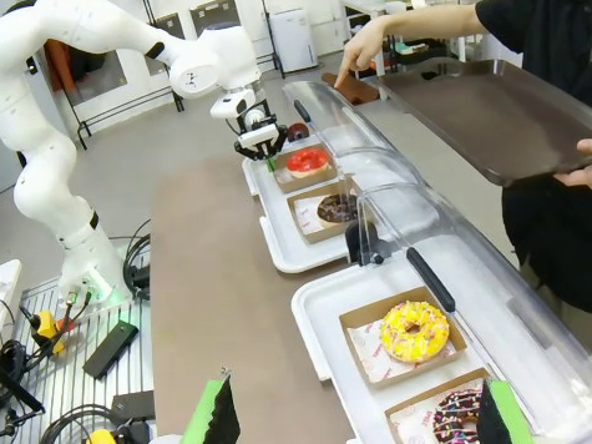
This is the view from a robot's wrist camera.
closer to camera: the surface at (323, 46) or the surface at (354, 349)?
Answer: the surface at (354, 349)
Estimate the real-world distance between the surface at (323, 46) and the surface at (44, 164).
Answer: 390.5 centimeters
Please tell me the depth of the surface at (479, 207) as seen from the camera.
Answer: 212.0 centimeters
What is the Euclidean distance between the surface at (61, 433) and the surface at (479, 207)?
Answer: 201.1 centimeters
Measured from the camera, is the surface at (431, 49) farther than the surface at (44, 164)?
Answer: yes
